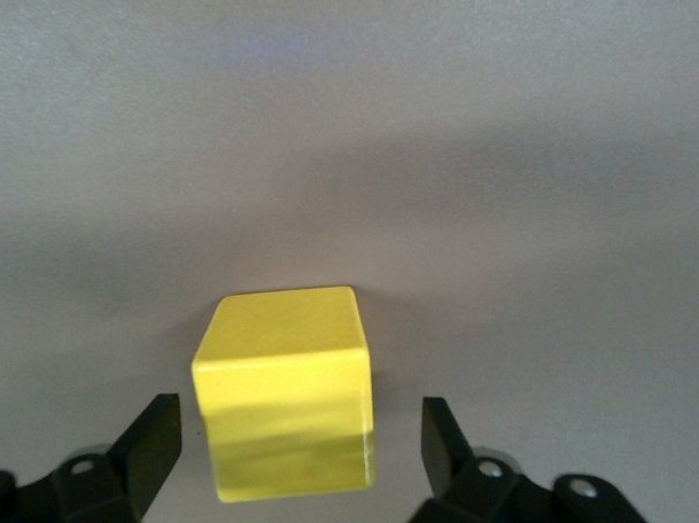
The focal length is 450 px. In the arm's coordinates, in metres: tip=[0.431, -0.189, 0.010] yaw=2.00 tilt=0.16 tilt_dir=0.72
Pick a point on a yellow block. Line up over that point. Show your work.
Yellow block: at (287, 391)
Going straight down, the gripper lands at: (305, 411)
Error right in the image ~ -0.005 m
Error up in the image ~ 0.028 m
Image right, in the arm's axes = (cos(yaw), sin(yaw)) = (cos(2.00), sin(2.00)) = (-0.416, 0.909)
Image up, in the arm's axes = (-sin(yaw), cos(yaw)) = (-0.909, -0.416)
Move = error right * image right + error up * image up = -0.005 * (-0.416, 0.909) + 0.028 * (-0.909, -0.416) = (-0.023, -0.016) m
New position = tip + move = (0.431, -0.189) + (-0.023, -0.016) = (0.408, -0.205) m
Distance to move = sqrt((-0.023)**2 + (-0.016)**2) = 0.028 m
Lined up already (within 0.02 m)? 0.028 >= 0.02, so no
